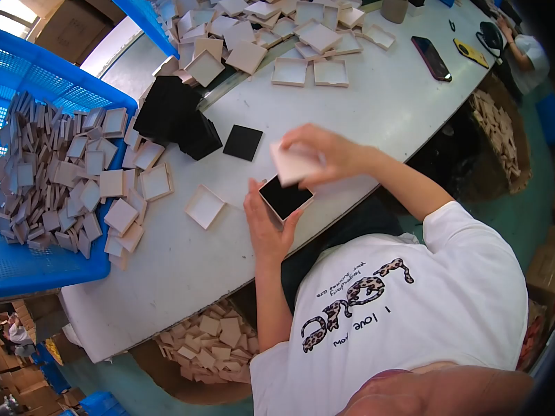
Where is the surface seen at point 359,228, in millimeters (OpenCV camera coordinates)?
(214, 54, 529)

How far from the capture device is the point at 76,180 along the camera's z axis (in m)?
0.438

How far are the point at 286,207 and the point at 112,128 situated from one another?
21.60 inches

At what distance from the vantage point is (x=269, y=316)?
0.401 m

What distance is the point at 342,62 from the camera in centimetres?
42.8

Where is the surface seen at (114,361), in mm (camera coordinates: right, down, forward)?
(-1581, 1559, 1242)

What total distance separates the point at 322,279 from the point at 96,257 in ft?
2.164

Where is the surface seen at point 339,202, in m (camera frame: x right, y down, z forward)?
(0.132, -0.011, 0.440)

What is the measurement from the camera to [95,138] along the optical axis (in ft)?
1.495

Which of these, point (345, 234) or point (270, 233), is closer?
point (270, 233)

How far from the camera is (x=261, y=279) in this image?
40.2 cm

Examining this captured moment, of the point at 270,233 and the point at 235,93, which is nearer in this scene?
the point at 270,233

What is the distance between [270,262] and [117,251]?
43.0 centimetres

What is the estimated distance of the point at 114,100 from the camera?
44.0cm

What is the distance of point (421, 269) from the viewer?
22.8 cm

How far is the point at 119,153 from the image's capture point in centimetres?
48.2

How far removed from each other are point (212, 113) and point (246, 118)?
9.0 cm

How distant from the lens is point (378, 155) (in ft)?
1.084

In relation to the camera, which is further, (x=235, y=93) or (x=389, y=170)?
(x=235, y=93)

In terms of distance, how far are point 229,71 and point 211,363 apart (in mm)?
1068

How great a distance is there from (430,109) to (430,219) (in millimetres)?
303
